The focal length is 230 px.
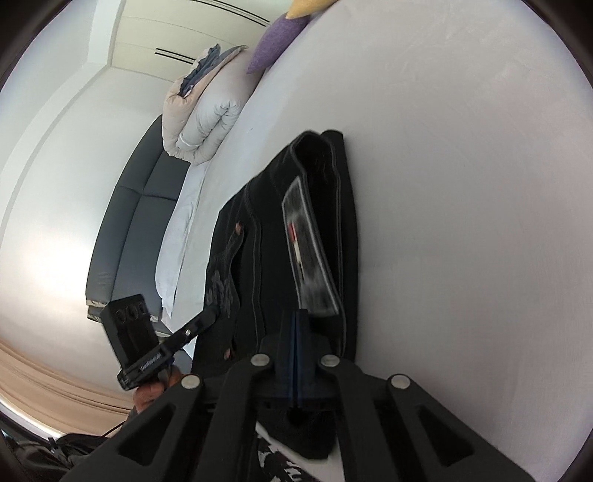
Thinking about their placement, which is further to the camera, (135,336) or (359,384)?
(135,336)

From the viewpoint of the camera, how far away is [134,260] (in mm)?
1422

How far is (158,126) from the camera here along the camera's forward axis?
68.11 inches

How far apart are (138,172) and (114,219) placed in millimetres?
492

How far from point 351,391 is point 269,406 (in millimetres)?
27

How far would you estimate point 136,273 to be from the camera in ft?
4.608

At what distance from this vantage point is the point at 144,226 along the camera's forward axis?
60.12 inches

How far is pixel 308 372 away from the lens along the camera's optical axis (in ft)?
0.239

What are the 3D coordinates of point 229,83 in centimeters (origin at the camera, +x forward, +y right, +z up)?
(82.5, -32.0, 84.9)

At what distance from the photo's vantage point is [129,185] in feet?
5.007

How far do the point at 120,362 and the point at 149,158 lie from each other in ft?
6.915

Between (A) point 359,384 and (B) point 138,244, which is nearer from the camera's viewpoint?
(A) point 359,384

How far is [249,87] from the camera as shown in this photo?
2.793 feet

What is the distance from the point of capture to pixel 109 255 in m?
1.321

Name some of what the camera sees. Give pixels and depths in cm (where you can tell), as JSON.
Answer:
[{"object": "dark grey sofa", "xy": [129, 222], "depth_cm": 147.7}, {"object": "folded white duvet", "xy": [208, 111]}]

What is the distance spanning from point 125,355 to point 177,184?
6.088ft

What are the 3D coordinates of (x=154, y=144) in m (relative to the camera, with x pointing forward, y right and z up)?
(1.683, -1.364, 1.113)

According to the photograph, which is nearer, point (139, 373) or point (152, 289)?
point (139, 373)
